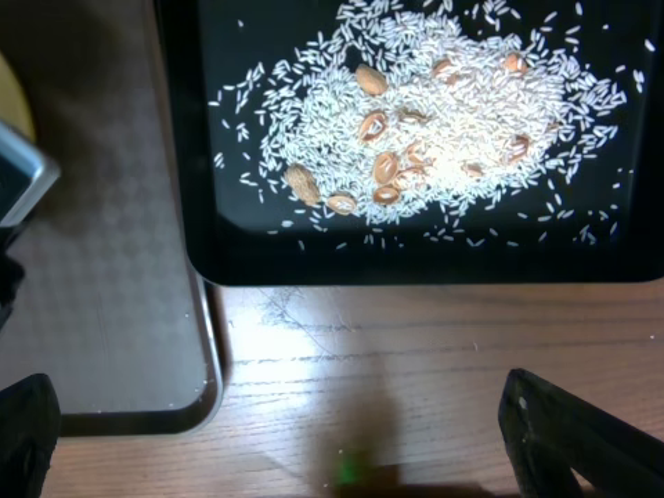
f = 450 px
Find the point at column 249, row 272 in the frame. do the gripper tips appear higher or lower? lower
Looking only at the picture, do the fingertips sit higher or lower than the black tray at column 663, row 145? lower
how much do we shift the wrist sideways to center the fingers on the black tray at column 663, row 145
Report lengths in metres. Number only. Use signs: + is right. 0.213
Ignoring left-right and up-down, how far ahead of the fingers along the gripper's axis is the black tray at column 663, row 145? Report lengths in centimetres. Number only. 17.3
